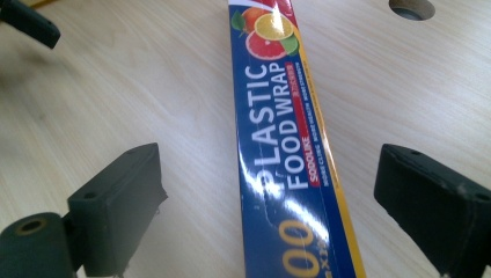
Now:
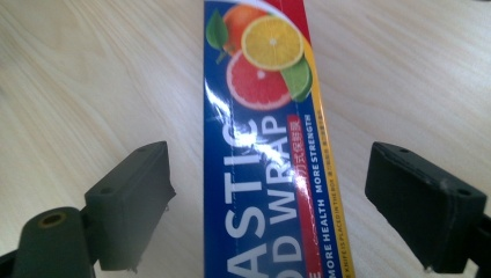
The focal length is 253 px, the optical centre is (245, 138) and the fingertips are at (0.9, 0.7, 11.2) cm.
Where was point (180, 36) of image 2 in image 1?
[204, 39]
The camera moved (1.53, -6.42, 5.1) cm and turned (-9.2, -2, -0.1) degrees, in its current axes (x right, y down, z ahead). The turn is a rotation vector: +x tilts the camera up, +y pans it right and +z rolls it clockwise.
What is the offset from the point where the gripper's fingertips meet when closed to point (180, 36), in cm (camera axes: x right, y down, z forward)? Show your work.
Same point in image 1: (204, 39)
Lens distortion: small
Without the rotation = (204, 39) rotated by (9.2, 2, 0.1) degrees = (210, -11)
Disparity in y = -11 - 36 = -47 px
Pixels from centre = -11 - 138 = -149 px
Depth = (focal length * move down - pixels from centre * move ahead) / disparity = (253 * (-6.42) - (-149) * 5.1) / (-47) = (-1624.26 - (-759.9)) / (-47) = -864.36 / (-47) = 18.4 cm
Right of the camera = (x - centre x) * depth / focal length = (180 - 245) * 18.4 / 253 = -4.7 cm
Down from the camera = (y - centre y) * depth / focal length = (36 - 138) * 18.4 / 253 = -7.4 cm
Offset = (right, down, depth) - fingertips = (-4.7, -7.4, 18.4) - (0.9, 0.7, 11.2) = (-5.6, -8.1, 7.2) cm
Between the fingers? no
